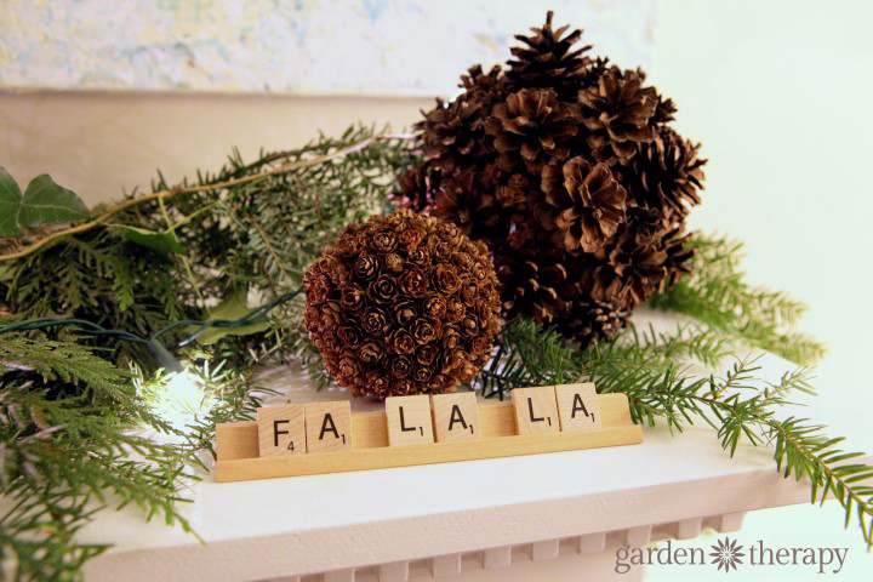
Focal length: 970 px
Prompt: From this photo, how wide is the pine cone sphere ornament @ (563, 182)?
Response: 14.4 centimetres

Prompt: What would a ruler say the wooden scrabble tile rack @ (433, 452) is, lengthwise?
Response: 17.6 centimetres

